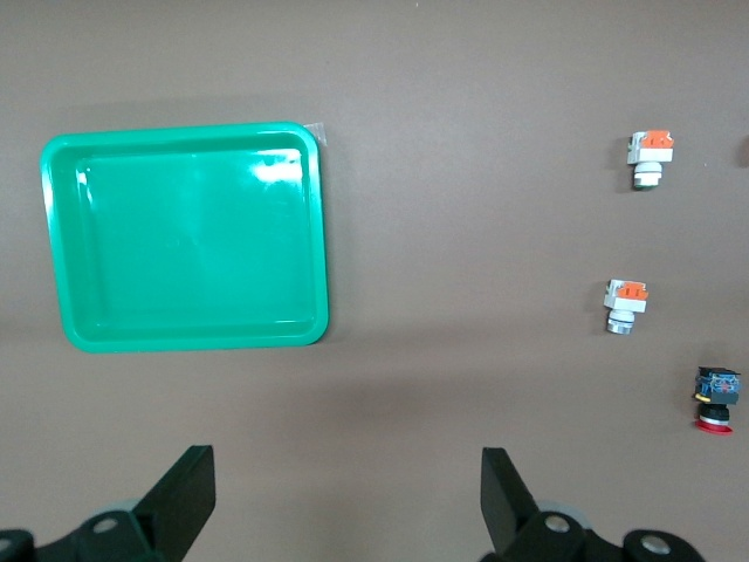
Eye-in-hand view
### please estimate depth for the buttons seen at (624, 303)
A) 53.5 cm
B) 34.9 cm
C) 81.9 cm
A

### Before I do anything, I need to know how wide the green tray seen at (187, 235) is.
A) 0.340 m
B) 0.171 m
A

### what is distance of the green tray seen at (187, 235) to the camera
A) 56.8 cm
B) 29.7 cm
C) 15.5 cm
A

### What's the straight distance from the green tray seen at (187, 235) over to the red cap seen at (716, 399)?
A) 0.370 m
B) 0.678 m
B

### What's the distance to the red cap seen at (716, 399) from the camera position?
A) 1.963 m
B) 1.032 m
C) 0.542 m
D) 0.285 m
C

